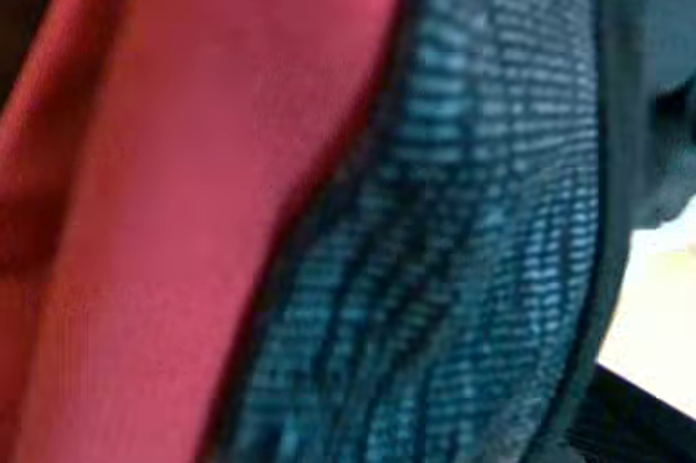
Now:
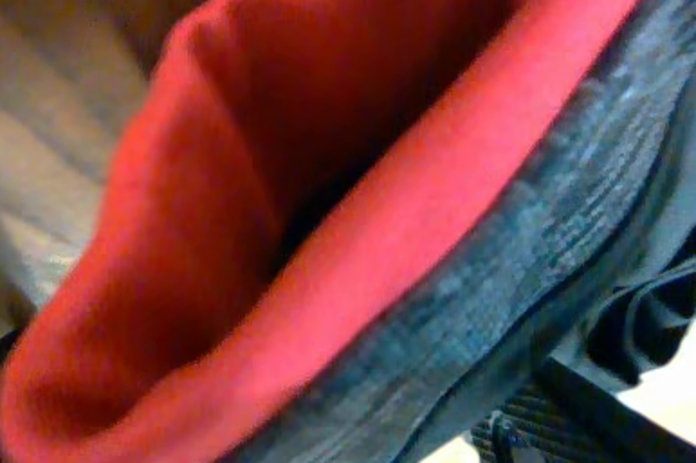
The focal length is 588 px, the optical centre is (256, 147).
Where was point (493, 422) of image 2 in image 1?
on the gripper
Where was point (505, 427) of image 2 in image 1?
on the gripper
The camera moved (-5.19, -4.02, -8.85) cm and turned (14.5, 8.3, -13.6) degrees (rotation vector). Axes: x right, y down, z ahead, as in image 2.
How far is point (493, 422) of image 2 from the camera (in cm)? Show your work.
Same point in image 1: it moves with the camera, so can't triangulate
Estimated depth: about 8.4 cm
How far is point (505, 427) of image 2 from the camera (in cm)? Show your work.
Same point in image 1: it moves with the camera, so can't triangulate
Estimated depth: about 8.1 cm
